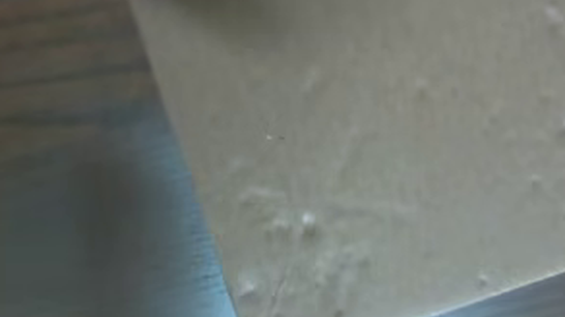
depth of point (368,230):
14.1 cm
point (289,26) distance from lens:
14.0 cm
sensor-to-point (432,277) distance:
14.2 cm
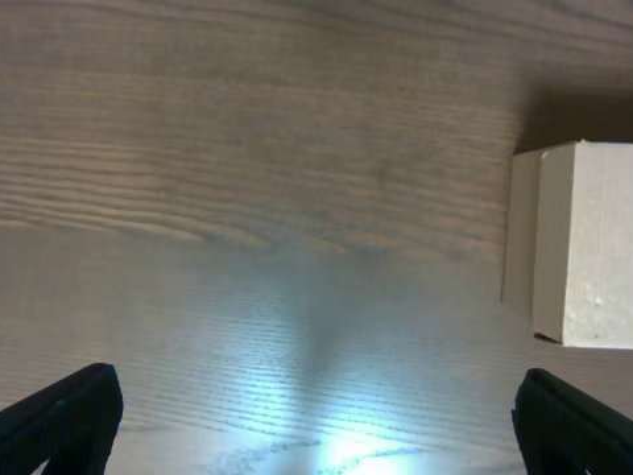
depth of point (216,411):
40.2 cm
point (139,339) distance from lens:
39.8 cm
sensor-to-point (380,314) distance:
39.2 cm
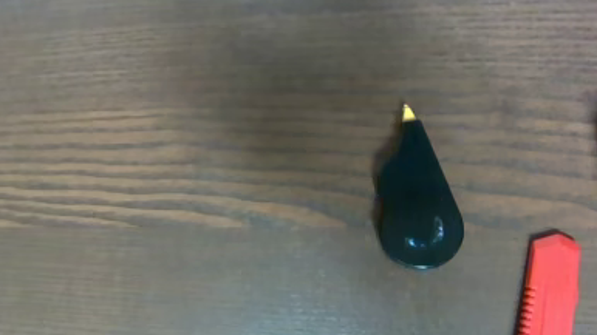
depth of point (591,164):
30.7 cm
point (286,17) distance from lens:
34.4 cm
sensor-to-point (64,243) distance:
31.9 cm
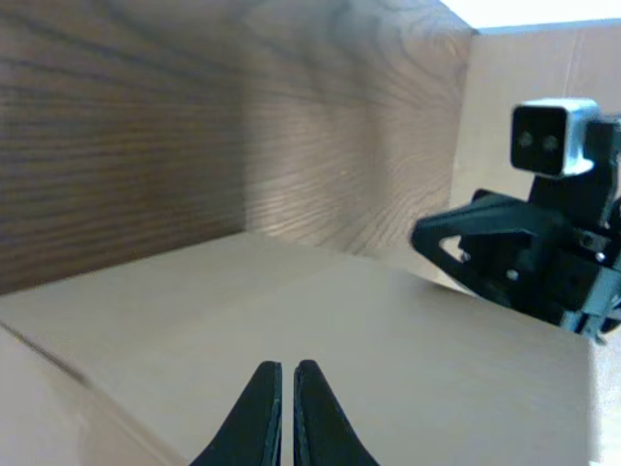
depth of point (289,271):
24.7 cm
point (249,280) distance from lens:
22.7 cm
sensor-to-point (246,139) distance:
31.9 cm
